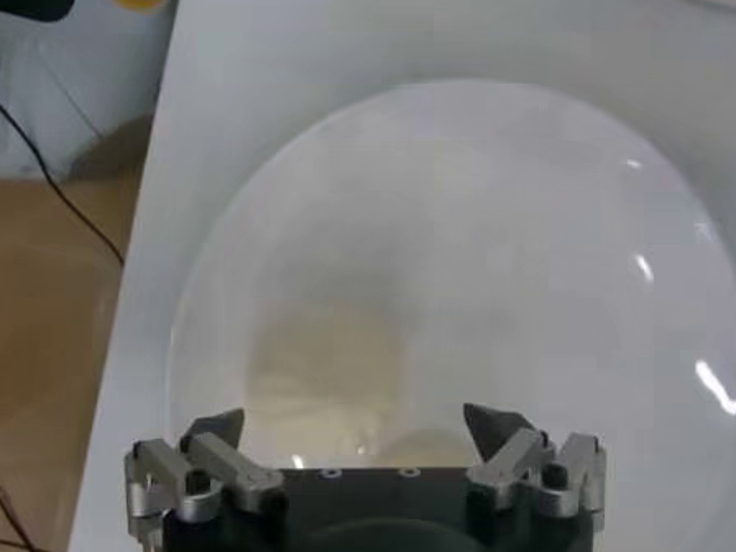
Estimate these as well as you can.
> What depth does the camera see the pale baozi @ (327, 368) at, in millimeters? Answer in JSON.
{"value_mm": 286}
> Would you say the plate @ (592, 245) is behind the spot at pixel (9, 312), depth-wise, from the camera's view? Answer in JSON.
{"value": false}
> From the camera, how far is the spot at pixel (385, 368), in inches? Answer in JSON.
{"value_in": 11.6}
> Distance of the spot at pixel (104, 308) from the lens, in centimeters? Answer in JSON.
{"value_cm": 98.7}
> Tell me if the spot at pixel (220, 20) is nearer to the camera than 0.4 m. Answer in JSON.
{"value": true}
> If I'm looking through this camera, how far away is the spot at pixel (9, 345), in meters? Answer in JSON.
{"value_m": 0.961}
